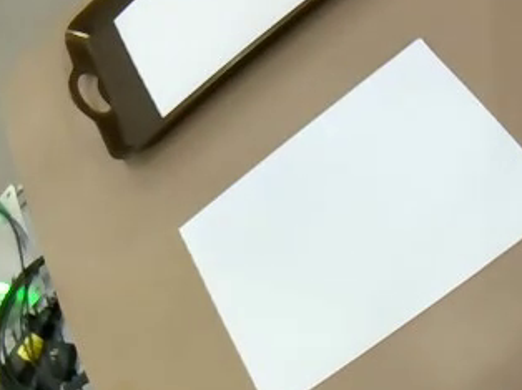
<question>Guess how far the dark brown handled tray at (130, 126) is from the lens. (in millimetres) Number only.</question>
<answer>643</answer>
<question>Tell me how long the paper at (403, 190) is, end to end. (in millimetres) Number only.</question>
<answer>294</answer>
<question>In this picture, how far from the camera is the paper at (403, 190)? (in millimetres) Number only.</question>
<answer>496</answer>
